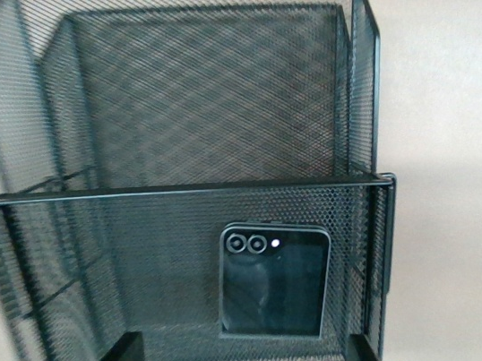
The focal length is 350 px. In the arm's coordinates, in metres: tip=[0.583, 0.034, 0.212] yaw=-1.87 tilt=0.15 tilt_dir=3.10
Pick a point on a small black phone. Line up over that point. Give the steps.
Small black phone: pixel (272, 263)
Spot straight below the gripper: (250, 278)
Gap right in the image ≈ 0.015 m
Gap up in the image ≈ 0.010 m
Image right, in the arm's axes = (cos(yaw), sin(yaw)) = (cos(-1.87), sin(-1.87)) = (-0.295, -0.956)
Image up, in the arm's axes = (-sin(yaw), cos(yaw)) = (0.956, -0.295)
Move = gap right · image right + gap up · image up = 0.015 · (-0.295, -0.956) + 0.010 · (0.956, -0.295) = (0.005, -0.017) m
New position = tip + move = (0.583, 0.034) + (0.005, -0.017) = (0.588, 0.017) m
Distance to move = √(0.005² + (-0.017)²) = 0.018 m
Already lined up (within 0.02 m)? 0.018 < 0.02, so yes
